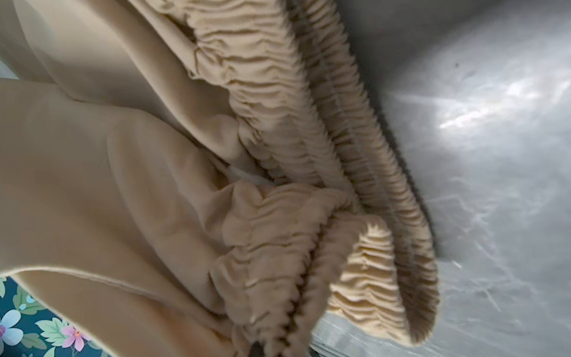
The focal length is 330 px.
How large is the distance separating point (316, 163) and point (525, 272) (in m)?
0.079

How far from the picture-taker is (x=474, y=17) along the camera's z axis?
6.7cm

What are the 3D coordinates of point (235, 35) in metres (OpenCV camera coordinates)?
(-0.013, -0.035, 0.084)

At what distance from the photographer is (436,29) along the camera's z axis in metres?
0.073

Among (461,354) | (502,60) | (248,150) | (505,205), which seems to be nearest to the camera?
(502,60)

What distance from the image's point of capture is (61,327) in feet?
2.372

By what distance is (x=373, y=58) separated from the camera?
88mm

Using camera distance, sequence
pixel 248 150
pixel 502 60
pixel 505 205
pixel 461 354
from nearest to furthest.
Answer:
1. pixel 502 60
2. pixel 505 205
3. pixel 248 150
4. pixel 461 354

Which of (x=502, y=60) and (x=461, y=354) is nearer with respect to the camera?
(x=502, y=60)

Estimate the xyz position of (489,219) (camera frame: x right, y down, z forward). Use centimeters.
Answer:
(6.4, 1.2, 10.5)

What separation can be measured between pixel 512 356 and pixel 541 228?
0.099 meters

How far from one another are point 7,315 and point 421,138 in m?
0.911

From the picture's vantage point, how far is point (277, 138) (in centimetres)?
10.8

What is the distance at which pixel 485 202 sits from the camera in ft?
0.332

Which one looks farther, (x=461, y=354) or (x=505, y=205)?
(x=461, y=354)

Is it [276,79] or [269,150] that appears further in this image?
[269,150]

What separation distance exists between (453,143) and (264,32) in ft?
0.194

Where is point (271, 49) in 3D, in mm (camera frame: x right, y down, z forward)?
(-4, -32, 84)

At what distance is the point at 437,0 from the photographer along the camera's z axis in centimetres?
6.9

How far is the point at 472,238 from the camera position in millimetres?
117

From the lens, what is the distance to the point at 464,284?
14.1cm

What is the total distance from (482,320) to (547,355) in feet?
0.082

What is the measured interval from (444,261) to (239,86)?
106 mm
